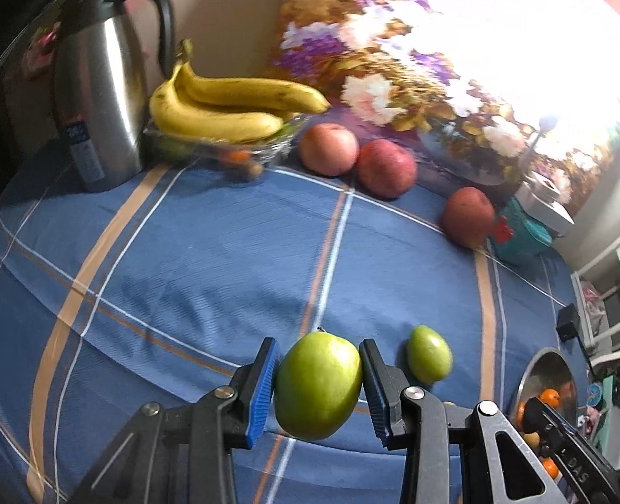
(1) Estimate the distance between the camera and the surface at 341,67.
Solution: 26.6 centimeters
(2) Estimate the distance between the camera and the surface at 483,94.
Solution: 23.4 centimeters
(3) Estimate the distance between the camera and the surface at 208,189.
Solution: 26.3 centimeters
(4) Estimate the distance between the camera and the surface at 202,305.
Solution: 19.5 centimeters
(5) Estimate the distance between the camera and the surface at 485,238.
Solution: 28.0 centimeters
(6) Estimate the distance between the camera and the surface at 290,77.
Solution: 28.7 centimeters
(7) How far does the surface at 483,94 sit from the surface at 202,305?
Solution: 41.7 centimeters
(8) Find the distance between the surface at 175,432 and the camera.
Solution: 5.7 centimeters
